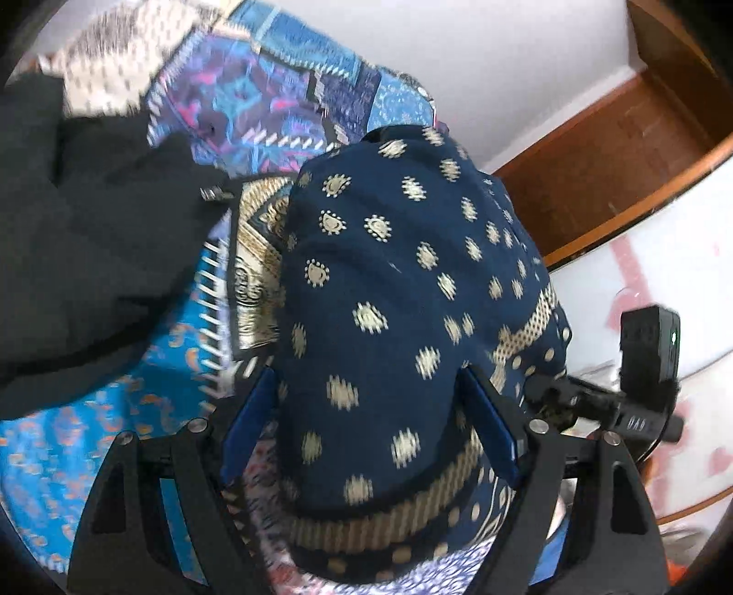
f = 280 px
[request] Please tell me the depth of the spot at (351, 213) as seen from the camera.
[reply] 10.8 centimeters.
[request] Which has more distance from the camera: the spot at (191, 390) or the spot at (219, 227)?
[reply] The spot at (219, 227).
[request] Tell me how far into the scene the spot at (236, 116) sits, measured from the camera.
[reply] 18.3 centimeters.
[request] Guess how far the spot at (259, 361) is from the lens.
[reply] 15.5 centimeters.
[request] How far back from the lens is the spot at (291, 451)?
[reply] 9.1 centimeters.
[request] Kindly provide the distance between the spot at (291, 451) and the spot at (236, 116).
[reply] 24.4 centimeters.
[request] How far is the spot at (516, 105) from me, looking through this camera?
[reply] 131.1 centimeters.
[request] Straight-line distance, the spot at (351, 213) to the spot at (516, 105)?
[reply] 195.3 centimeters.
